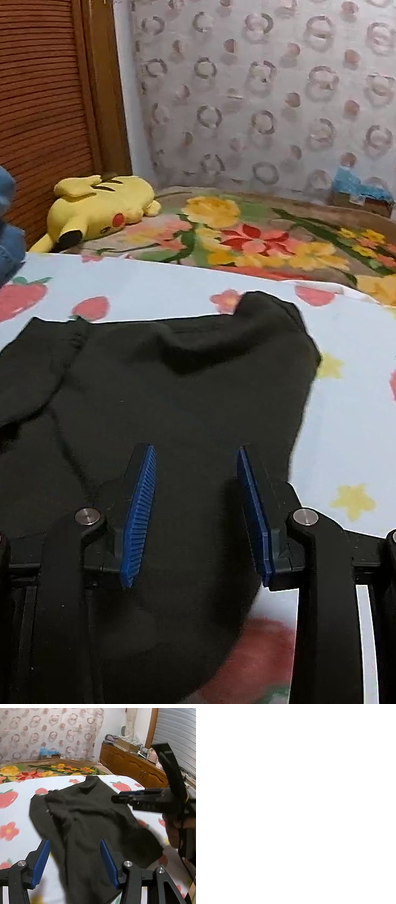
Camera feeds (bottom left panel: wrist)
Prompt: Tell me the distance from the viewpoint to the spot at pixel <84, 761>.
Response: 148.2 cm.

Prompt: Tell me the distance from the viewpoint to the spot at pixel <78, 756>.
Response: 196.1 cm.

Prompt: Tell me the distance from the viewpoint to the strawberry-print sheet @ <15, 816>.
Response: 18.5 cm.

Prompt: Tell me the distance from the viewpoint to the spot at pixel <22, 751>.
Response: 140.2 cm.

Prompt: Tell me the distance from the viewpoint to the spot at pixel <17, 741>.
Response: 127.3 cm.

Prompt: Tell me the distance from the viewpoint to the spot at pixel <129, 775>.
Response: 163.0 cm.

